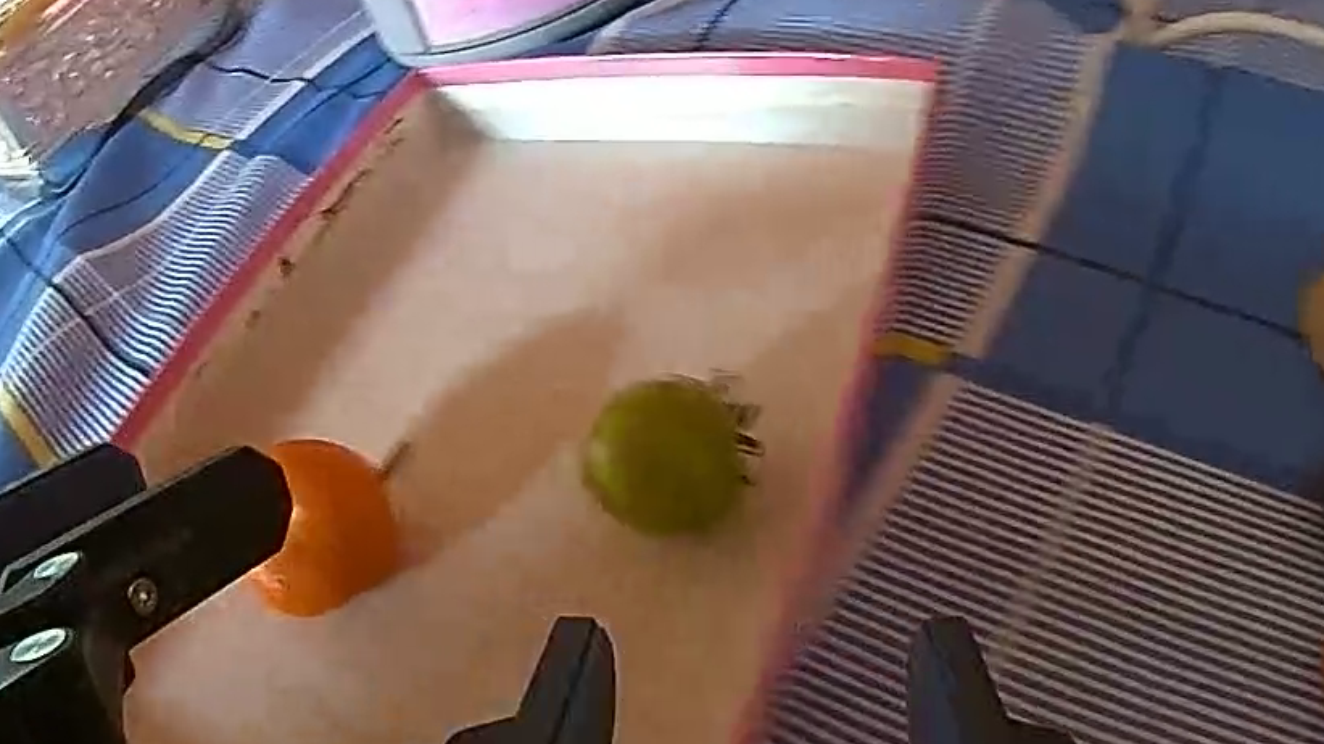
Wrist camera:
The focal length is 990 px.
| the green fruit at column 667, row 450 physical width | 3.4 cm |
